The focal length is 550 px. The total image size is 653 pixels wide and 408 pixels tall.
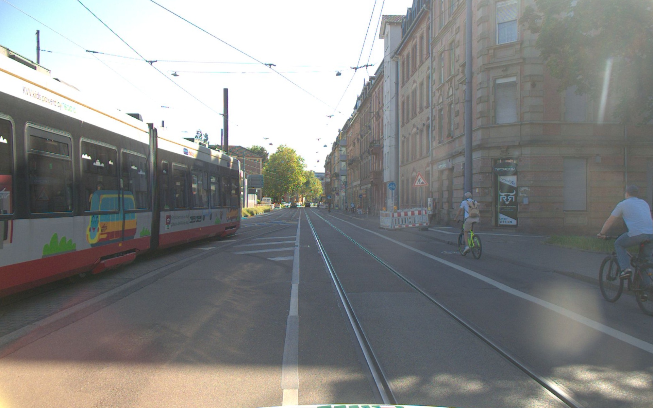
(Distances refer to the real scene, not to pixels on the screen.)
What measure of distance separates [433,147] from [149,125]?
2582 centimetres

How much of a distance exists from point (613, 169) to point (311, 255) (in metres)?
16.8

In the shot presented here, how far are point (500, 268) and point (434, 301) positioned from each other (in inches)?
189

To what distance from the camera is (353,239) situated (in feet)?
74.4

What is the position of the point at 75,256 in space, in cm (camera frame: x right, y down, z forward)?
(-422, 88, 904)

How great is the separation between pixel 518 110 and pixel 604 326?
785 inches

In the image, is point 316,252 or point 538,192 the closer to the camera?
point 316,252

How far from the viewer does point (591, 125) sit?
25.3 metres

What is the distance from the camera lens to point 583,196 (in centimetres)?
2550

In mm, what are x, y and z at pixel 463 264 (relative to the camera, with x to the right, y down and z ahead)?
(3308, 1530, 13773)

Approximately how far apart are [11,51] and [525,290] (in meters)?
9.17

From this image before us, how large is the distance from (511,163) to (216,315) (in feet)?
69.2

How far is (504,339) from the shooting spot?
250 inches

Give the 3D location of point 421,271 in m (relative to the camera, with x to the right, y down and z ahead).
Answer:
(2.01, 1.52, 12.35)

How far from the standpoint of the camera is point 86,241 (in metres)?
9.44

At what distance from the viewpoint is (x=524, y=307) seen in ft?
27.3

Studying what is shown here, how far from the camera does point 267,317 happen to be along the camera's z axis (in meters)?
7.23

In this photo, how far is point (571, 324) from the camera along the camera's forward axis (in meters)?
7.16

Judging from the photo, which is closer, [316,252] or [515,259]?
[515,259]

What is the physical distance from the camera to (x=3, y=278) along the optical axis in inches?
270

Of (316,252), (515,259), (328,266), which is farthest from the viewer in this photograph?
(316,252)

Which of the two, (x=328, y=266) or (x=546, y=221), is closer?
(x=328, y=266)

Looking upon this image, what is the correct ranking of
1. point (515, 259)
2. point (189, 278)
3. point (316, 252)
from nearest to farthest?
1. point (189, 278)
2. point (515, 259)
3. point (316, 252)
